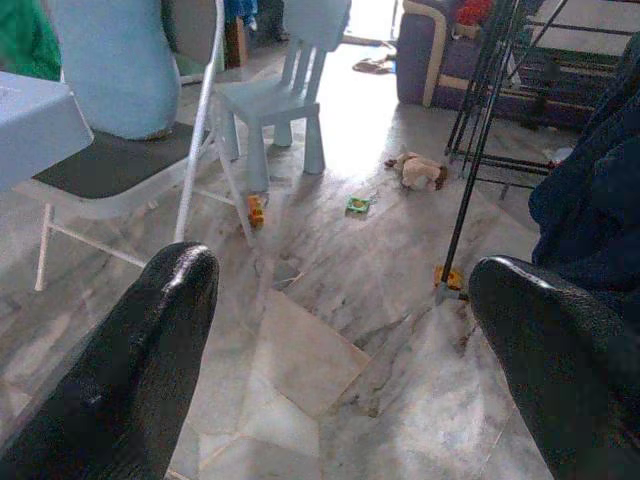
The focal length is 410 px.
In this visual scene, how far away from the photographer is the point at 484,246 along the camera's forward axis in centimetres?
125.3

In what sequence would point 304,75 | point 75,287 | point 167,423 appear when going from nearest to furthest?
point 167,423 < point 75,287 < point 304,75

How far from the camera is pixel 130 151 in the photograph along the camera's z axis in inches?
33.42

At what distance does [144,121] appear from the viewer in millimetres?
859

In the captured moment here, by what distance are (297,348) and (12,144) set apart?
2.455 ft

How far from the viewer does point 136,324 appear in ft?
0.21

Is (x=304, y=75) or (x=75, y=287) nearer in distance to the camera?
(x=75, y=287)

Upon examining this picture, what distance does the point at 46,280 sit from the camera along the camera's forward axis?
107.5cm

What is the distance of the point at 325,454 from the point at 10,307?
33.48 inches

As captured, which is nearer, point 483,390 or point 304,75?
point 483,390

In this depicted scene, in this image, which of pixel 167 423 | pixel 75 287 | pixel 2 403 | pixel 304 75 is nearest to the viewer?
pixel 167 423

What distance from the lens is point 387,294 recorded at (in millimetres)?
1071

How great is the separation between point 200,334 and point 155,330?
0.03 m

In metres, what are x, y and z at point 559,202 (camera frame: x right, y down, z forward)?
(0.291, -0.044, 0.503)

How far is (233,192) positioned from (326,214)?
0.38 m

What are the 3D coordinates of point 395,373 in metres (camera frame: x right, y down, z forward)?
(0.158, 0.300, 0.905)

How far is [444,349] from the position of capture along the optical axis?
95.7cm

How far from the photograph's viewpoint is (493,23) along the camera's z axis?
1.13 metres

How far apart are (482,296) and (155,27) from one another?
90.9cm

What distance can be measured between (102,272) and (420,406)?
0.88 m

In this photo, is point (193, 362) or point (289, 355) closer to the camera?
point (193, 362)

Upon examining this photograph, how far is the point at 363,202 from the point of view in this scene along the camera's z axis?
1.36m

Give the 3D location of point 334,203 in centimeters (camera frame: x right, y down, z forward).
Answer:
(3.4, -11.6, 135.9)
